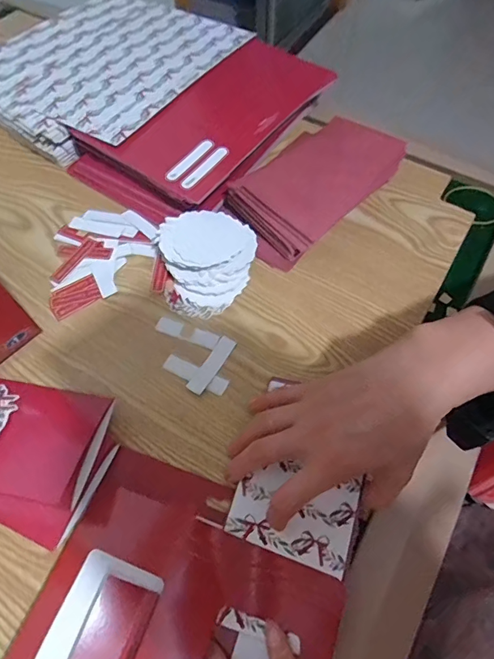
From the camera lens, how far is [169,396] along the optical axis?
36.4 cm

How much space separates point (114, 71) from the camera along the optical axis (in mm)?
486

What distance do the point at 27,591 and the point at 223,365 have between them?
213mm

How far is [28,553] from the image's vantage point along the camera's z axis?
1.007 feet

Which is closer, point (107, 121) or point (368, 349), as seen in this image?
point (368, 349)

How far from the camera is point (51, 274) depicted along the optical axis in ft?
1.385

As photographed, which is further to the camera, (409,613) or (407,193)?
(407,193)

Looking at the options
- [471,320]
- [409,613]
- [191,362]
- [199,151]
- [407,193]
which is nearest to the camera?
[471,320]

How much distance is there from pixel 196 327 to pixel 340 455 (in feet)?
0.590

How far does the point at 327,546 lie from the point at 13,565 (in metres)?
0.221

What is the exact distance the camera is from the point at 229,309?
0.403 metres

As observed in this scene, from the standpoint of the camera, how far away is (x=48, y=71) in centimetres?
48.8

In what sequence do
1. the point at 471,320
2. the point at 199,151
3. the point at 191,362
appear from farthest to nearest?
1. the point at 199,151
2. the point at 191,362
3. the point at 471,320

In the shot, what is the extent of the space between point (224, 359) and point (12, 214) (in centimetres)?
28.1

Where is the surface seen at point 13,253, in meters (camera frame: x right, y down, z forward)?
(-0.233, -0.076, 0.431)

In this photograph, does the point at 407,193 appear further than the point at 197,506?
Yes

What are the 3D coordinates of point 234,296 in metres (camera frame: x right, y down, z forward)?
(-0.012, -0.031, 0.407)

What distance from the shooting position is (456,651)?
321mm

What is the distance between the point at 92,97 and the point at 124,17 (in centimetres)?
15.9

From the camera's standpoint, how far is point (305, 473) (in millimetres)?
278

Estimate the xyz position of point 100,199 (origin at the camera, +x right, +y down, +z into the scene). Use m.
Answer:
(-0.157, -0.139, 0.463)

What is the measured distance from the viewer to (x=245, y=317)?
399 millimetres

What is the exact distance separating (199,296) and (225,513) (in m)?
0.189
